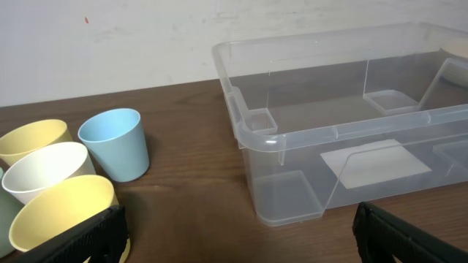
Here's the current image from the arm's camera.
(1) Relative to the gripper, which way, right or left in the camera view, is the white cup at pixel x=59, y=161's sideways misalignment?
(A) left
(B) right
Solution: A
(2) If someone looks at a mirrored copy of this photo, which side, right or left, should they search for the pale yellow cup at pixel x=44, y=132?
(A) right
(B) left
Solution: A
